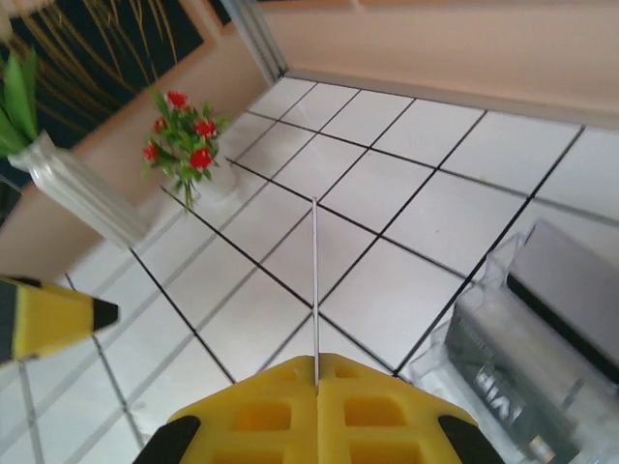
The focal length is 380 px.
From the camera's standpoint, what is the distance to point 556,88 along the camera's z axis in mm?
393

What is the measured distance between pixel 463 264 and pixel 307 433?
0.30 m

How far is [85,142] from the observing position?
61.5 cm

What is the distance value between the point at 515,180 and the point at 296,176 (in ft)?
0.85

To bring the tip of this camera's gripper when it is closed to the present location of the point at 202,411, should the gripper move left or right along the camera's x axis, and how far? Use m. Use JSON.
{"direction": "left", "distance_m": 0.020}

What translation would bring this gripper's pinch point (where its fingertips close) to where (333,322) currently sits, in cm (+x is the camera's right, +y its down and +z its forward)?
(2.0, 4.5, 25.8)

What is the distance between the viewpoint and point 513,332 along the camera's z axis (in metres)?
0.21

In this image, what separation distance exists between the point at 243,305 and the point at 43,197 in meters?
0.42

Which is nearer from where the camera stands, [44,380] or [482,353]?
[482,353]

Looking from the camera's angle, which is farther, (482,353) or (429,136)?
(429,136)

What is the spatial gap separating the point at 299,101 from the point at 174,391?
46.6 cm

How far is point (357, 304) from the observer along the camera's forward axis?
13.86 inches

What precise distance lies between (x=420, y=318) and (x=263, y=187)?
0.948ft

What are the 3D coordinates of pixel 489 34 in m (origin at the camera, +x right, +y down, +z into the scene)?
(0.193, -0.216, 0.405)

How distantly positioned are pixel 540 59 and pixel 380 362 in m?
0.34

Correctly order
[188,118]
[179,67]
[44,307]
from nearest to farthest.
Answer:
[44,307] < [188,118] < [179,67]

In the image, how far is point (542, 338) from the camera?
0.20 metres

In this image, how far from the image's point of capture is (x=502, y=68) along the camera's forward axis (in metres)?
0.42

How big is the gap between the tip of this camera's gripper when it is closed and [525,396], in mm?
161

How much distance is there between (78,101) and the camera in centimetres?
58.9

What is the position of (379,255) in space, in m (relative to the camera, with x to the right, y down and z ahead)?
(0.069, 0.019, 0.374)

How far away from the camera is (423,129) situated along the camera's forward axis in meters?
0.46

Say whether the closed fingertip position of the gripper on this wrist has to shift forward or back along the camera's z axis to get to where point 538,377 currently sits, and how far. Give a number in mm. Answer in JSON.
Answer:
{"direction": "forward", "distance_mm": 100}

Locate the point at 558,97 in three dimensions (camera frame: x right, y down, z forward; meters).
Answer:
(0.260, -0.145, 0.394)

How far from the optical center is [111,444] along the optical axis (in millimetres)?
370

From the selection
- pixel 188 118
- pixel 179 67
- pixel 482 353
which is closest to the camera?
pixel 482 353

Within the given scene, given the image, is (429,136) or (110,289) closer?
(429,136)
